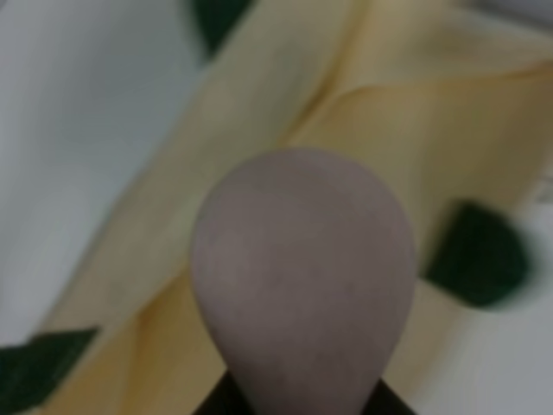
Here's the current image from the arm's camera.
Input: what is distance of the spot at pixel (476, 381) to the camera
(in millimetres) No need to be exact. Number only.
Output: 305
Input: Say whether the spot at pixel (489, 345) is located less than 500 mm from the camera that shot this.
Output: yes
Input: Judging from the image, how far is the spot at pixel (488, 361) from the spot at pixel (41, 58), in millimetres? No need to be exact. Number only.
Output: 391
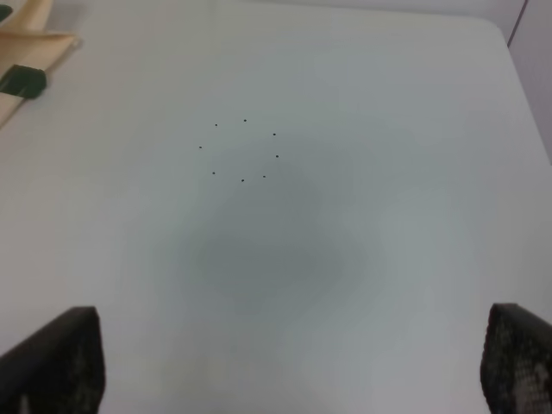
Input: what is distance of the spot at pixel (423, 239) to the camera
(in millimetres) No need to be exact. Number only.
Output: 459
Input: Say whether the spot at pixel (205, 116) is located less than 800 mm from the camera that shot this.
Output: yes
Input: Judging from the image, how far is the spot at pixel (326, 153) from the spot at pixel (337, 318), in millimetres? No need to be exact. Number only.
Output: 181
